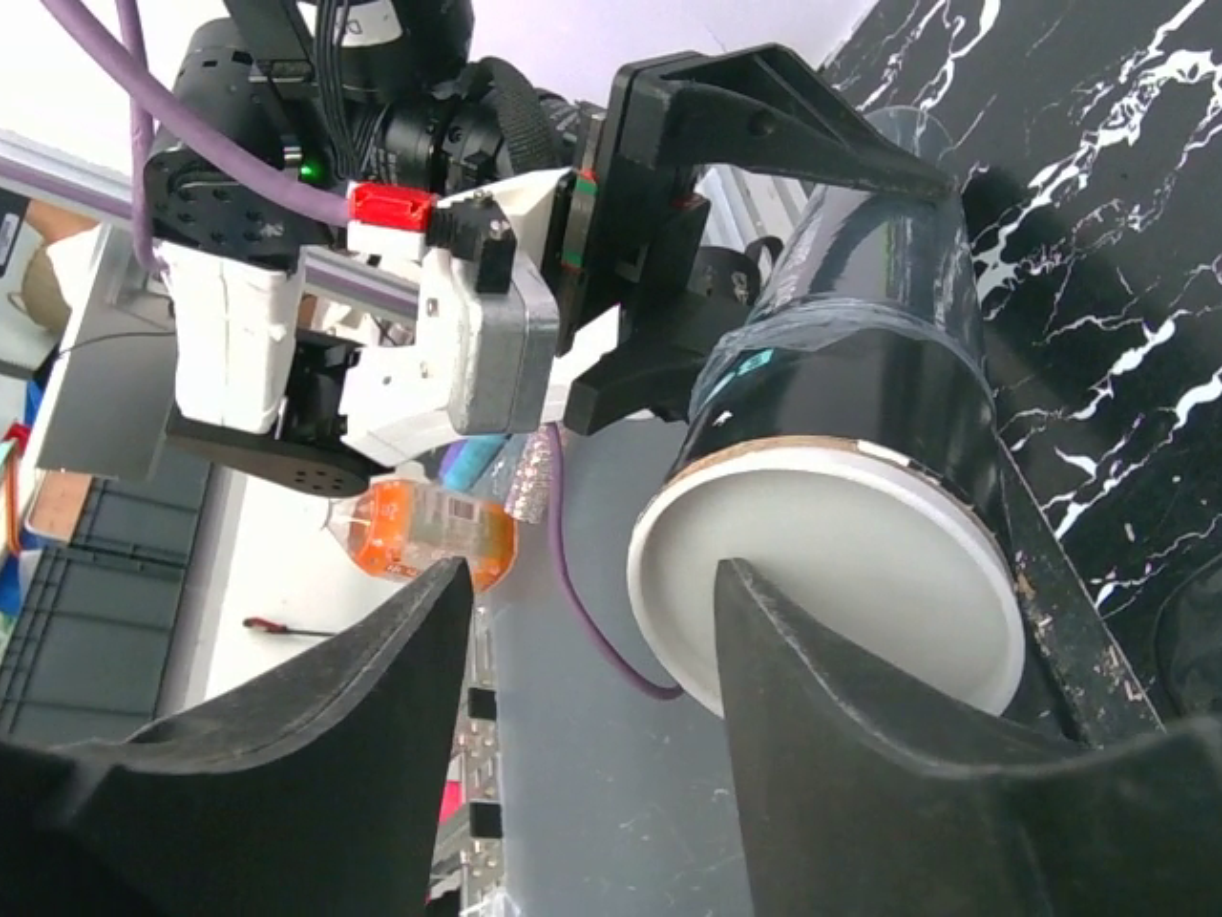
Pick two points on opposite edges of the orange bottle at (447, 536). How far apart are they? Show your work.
Physical size ≈ 17.7 cm
Opposite edges: (330, 518), (513, 547)
Size in pixels = √((513 - 330)² + (547 - 518)²) = 185 px
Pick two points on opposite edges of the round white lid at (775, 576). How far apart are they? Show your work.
Physical size ≈ 6.2 cm
Opposite edges: (629, 577), (1009, 575)
Size in pixels = √((1009 - 629)² + (577 - 575)²) = 380 px
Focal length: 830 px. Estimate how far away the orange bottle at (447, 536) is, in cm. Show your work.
Depth = focal length × physical size / size in pixels = 830 × 17.7 / 185 = 79.4 cm
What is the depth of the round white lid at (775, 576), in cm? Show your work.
Depth = focal length × physical size / size in pixels = 830 × 6.2 / 380 = 13.5 cm
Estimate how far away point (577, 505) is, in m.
0.75
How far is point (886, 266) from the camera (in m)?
0.21
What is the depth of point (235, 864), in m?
0.06
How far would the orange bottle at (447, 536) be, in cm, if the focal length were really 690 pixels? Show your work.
Depth = focal length × physical size / size in pixels = 690 × 17.7 / 185 = 66.0 cm
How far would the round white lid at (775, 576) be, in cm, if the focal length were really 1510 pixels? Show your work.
Depth = focal length × physical size / size in pixels = 1510 × 6.2 / 380 = 24.6 cm
